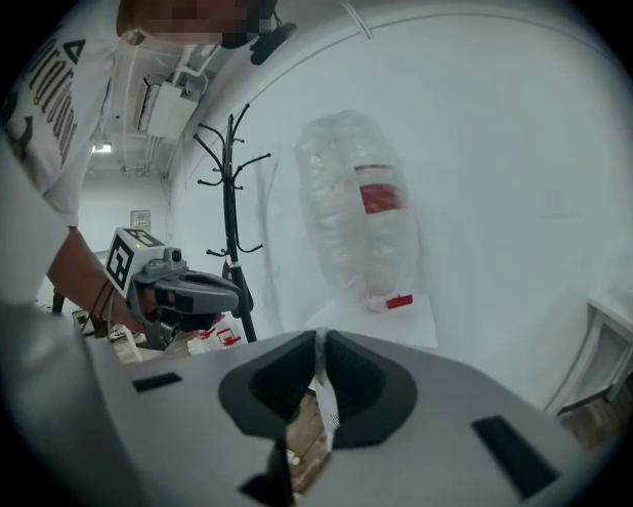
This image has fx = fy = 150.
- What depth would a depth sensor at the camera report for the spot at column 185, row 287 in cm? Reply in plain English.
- Roughly 14.3 cm.
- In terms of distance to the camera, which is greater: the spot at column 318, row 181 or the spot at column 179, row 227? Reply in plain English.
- The spot at column 179, row 227, it's more distant.
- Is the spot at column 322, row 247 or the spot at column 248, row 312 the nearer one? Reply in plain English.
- The spot at column 322, row 247.
